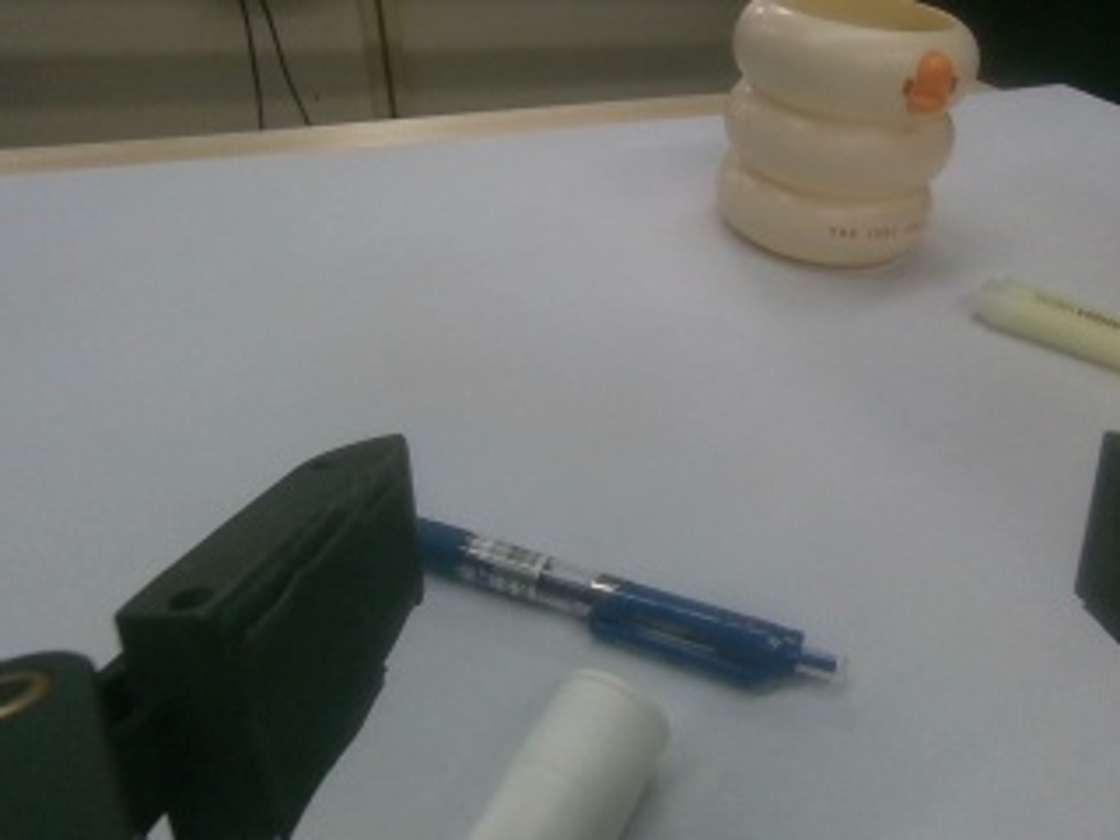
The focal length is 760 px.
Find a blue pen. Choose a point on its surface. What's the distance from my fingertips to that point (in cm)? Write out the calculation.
Where the fingertips would meet: at (741, 470), depth ≈ 11.4 cm
Blue pen: at (705, 638), depth ≈ 17.7 cm
Forward = object depth - fingertip depth = 17.7 - 11.4 = 6.3 cm
Right of the fingertips ≈ -0.3 cm
Down from the fingertips ≈ 4.3 cm
Distance = √(forward² + right² + down²) = √(6.3² + (-0.3)² + 4.3²) = 7.6 cm
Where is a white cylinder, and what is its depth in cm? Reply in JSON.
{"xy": [596, 743], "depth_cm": 14.0}
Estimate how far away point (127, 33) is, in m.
1.139
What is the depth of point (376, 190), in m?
0.359
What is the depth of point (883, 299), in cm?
32.8
